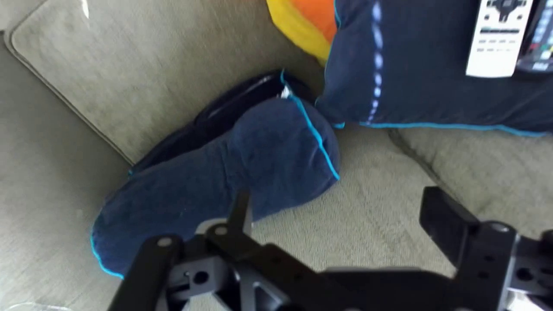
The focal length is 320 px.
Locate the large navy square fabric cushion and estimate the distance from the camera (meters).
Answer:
(414, 86), 0.418 meters

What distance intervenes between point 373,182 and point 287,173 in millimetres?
171

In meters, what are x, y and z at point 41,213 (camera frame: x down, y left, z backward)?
(0.099, 0.423, -0.567)

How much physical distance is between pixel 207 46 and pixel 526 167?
0.603 meters

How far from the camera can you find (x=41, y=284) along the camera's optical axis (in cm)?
55.3

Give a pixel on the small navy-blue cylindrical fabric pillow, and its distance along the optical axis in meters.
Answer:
(194, 185), 0.482 meters

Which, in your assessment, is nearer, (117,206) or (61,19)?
(117,206)

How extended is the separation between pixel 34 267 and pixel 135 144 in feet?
0.988

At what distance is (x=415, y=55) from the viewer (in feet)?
1.292

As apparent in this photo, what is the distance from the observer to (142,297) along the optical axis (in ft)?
0.273

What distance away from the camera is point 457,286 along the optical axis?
0.261 feet

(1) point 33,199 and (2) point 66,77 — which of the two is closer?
(1) point 33,199

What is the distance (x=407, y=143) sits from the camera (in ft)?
1.977

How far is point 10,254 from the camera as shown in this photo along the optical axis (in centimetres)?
53.2

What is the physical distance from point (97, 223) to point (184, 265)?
48.1 centimetres

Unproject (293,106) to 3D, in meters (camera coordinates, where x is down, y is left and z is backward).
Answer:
(-0.071, -0.021, -0.438)

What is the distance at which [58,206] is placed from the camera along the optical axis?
0.589 metres

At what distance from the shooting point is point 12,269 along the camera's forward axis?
53.4cm

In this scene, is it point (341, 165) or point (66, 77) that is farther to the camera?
point (66, 77)
